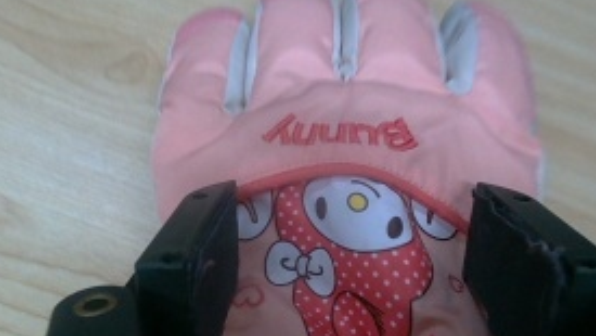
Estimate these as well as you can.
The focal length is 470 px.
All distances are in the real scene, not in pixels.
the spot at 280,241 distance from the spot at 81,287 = 68 millimetres.
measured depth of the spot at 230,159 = 96 millimetres.
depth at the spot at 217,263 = 78 millimetres.
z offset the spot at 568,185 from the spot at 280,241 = 76 millimetres.
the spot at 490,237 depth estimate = 82 millimetres.
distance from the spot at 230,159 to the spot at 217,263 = 25 millimetres.
